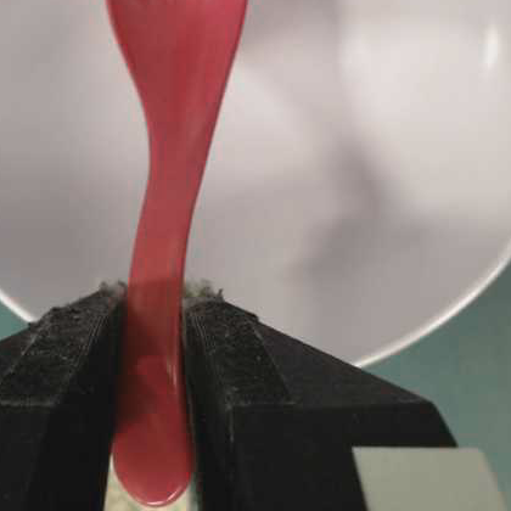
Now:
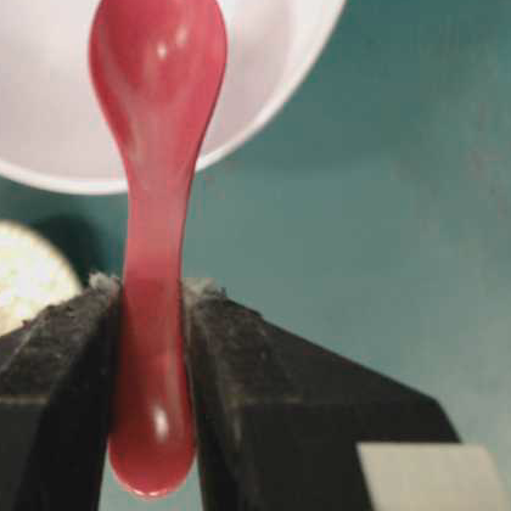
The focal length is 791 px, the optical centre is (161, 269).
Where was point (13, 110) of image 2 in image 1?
[100, 265]
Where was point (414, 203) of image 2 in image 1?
out of view
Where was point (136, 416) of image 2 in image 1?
moved
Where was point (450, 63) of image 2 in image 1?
out of view
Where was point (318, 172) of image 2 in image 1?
hidden
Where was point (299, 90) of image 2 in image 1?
hidden
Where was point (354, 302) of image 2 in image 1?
[504, 447]
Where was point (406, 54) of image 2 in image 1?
out of view
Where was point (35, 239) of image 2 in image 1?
hidden
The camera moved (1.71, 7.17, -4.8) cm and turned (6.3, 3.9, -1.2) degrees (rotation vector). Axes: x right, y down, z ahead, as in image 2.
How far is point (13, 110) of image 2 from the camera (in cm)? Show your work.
Match in image 1: (100, 265)
Lens distortion: small
Corrected for the turn = (100, 265) rotated by (-6.3, -3.9, 1.2) degrees = (44, 351)
Shift in y = 351 − 110 = 241 px
Pixels from centre = 351 − 269 = 82 px
Depth = (focal length × move down − pixels from centre × move ahead) ÷ shift = (791 × 7.17 − 82 × (-4.8)) ÷ 241 = (5671.47 − (-393.6)) ÷ 241 = 6065.07 ÷ 241 = 25.2 cm
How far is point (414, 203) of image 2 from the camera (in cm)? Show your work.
Match in image 1: out of view, so can't triangulate
Depth ≈ 27.6 cm
